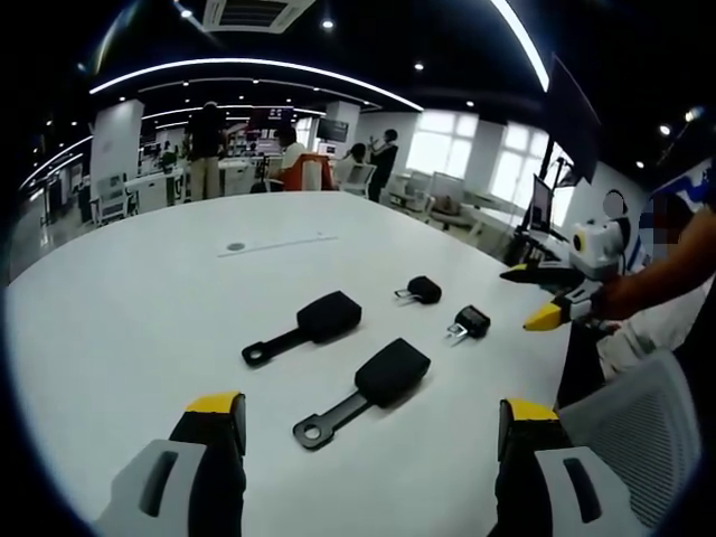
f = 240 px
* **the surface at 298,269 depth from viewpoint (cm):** 41.9
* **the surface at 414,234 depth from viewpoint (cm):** 76.0
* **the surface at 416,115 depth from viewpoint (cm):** 463.8
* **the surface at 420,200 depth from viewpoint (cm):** 321.9
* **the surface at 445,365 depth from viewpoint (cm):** 28.6
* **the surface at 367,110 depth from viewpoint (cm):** 539.9
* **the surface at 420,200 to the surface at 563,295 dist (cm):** 330.0
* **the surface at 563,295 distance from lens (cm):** 22.7
